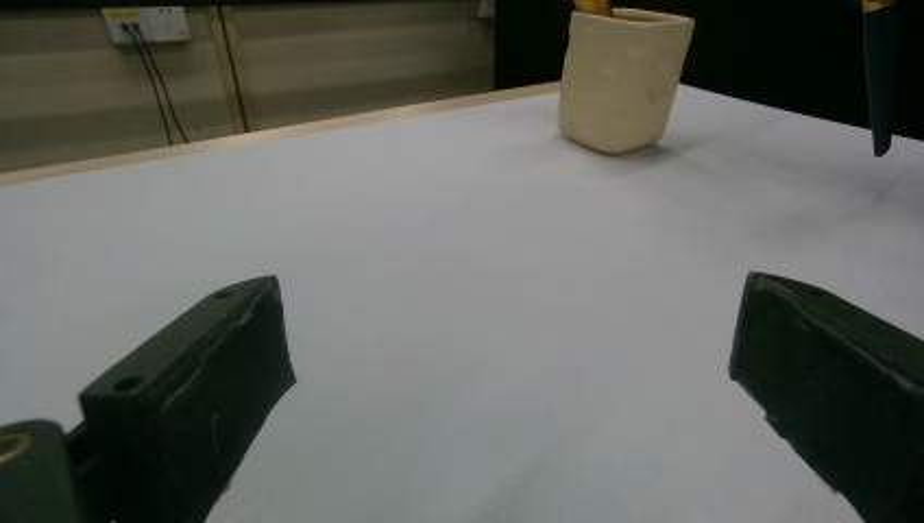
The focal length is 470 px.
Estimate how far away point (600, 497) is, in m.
0.161
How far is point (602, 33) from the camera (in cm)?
37.7
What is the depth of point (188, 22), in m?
1.218
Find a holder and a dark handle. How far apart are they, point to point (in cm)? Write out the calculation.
Holder: at (626, 75), depth: about 37.8 cm
Dark handle: at (883, 75), depth: about 30.1 cm
Gap across the image: about 14.1 cm
Depth gap = 37.8 - 30.1 = 7.7 cm
Distance = sqrt(gap across the image^2 + depth gap^2) = sqrt(14.1^2 + 7.7^2) = 16.1 cm
